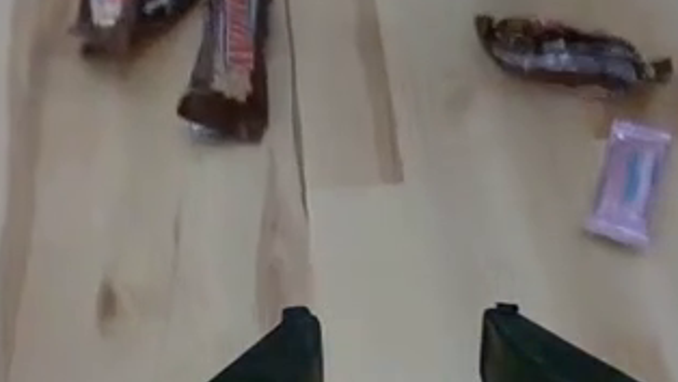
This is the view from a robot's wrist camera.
distance from camera to the spot at pixel (57, 257): 29.0 cm
3D distance between the spot at pixel (437, 98) and the spot at pixel (584, 201): 8.1 cm
the spot at pixel (344, 108) distance from the spot at pixel (57, 257): 14.1 cm
depth of the spot at pixel (72, 108): 32.9 cm
the spot at pixel (102, 31) distance from lens: 32.7 cm
Distance (the spot at pixel (72, 108), the spot at pixel (18, 223)): 6.2 cm
camera-to-spot at pixel (344, 108) distance: 32.6 cm
